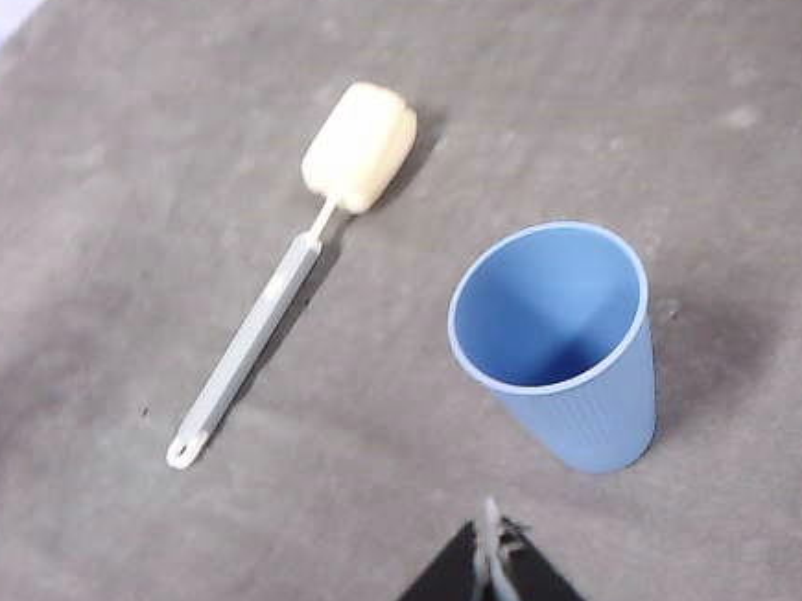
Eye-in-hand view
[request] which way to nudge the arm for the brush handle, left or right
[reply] left
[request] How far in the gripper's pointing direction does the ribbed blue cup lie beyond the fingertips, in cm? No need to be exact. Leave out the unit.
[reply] 27
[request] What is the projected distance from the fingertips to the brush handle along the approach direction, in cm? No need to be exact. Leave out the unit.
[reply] 37
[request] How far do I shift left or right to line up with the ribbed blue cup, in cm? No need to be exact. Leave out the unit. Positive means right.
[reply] 3
